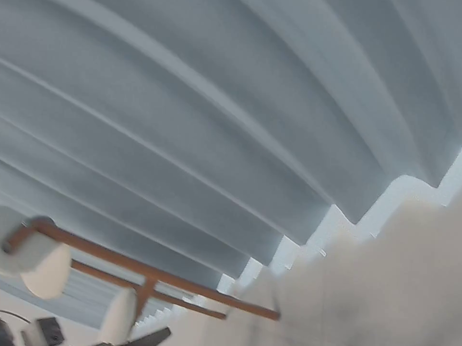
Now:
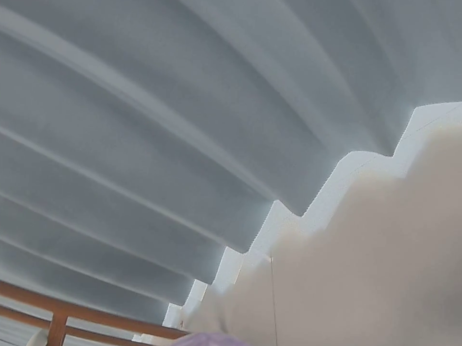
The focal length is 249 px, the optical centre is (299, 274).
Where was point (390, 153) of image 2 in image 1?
[436, 184]
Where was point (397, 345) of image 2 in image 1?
[417, 339]
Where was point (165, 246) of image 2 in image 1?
[236, 230]
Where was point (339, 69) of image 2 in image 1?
[406, 120]
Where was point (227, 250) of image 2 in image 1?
[285, 240]
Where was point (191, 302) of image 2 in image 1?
[246, 277]
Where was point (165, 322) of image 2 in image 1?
[219, 289]
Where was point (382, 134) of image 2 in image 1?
[432, 171]
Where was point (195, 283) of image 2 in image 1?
[251, 262]
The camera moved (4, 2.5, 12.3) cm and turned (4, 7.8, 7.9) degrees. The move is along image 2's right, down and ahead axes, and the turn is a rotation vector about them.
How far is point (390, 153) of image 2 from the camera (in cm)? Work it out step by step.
In image 1: (436, 184)
Lens distortion: too large to triangulate
Depth ≈ 41.0 cm
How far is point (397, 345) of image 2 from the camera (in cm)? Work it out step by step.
In image 1: (417, 339)
Lens distortion: too large to triangulate
Depth ≈ 33.2 cm
